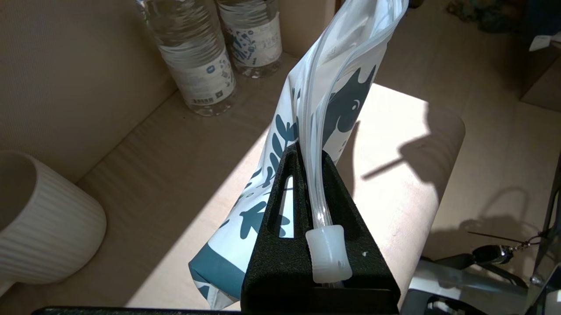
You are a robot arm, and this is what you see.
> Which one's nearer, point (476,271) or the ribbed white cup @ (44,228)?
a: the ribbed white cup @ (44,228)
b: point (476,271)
a: the ribbed white cup @ (44,228)
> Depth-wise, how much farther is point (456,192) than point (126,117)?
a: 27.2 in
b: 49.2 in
a: 27.2 in
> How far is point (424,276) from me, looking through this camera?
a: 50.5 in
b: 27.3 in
b: 27.3 in
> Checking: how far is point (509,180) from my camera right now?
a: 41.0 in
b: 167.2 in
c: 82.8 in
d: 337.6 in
a: 41.0 in
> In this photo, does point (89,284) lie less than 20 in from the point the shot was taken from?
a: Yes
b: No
a: Yes
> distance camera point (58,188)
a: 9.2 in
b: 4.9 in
a: 9.2 in
